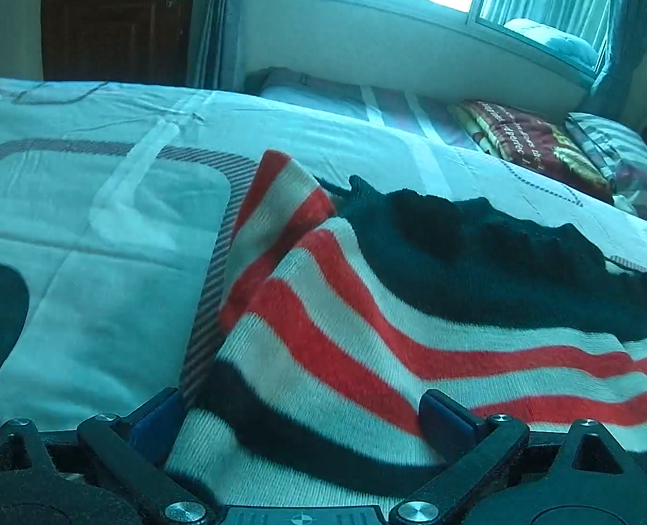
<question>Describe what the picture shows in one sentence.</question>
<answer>A knitted garment with red, pale and dark stripes lies on a patterned bed cover in front of a gripper, with a door, cushions and a window behind it.</answer>
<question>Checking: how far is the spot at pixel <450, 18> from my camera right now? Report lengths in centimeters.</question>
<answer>147.3</answer>
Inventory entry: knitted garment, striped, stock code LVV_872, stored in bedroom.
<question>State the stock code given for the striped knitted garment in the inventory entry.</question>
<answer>The stock code for the striped knitted garment is LVV_872.</answer>
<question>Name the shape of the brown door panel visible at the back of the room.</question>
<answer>Roughly rectangular</answer>
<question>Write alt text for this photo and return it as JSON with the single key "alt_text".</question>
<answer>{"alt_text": "A striped knitted garment lying on a bed, with gripper jaws at the bottom edge and pillows and a window in the background."}</answer>
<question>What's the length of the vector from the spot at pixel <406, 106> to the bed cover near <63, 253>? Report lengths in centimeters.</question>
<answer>156.2</answer>
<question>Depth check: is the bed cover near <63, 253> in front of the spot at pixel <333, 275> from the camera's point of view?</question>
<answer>no</answer>
